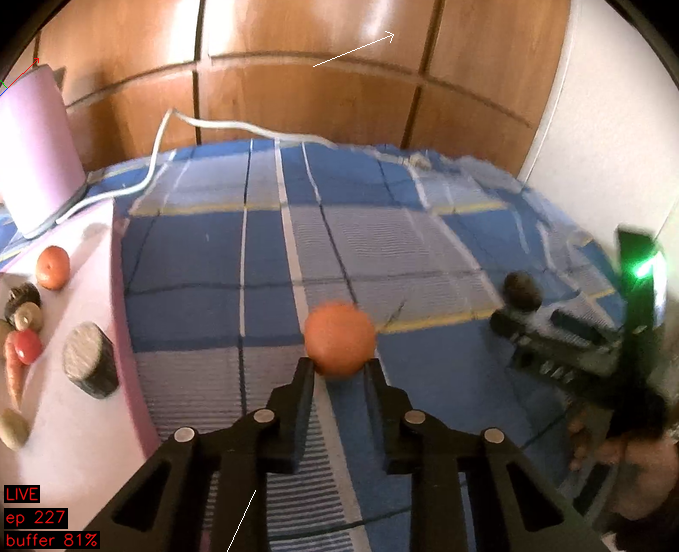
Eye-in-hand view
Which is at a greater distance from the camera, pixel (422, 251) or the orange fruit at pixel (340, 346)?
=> Pixel (422, 251), I'd say.
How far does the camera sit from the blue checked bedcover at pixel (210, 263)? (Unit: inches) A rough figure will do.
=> Somewhere near 7 inches.
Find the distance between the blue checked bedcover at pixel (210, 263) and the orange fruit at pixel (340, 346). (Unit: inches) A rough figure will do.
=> I get 5 inches.
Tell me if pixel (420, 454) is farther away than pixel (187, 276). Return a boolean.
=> False
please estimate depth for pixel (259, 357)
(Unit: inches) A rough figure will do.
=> Close to 5 inches.
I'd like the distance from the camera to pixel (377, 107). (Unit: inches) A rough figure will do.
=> Around 16 inches.
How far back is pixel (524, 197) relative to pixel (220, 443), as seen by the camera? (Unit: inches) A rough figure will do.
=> Around 15 inches, I think.
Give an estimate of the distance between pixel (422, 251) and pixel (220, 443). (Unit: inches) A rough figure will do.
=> Roughly 9 inches.
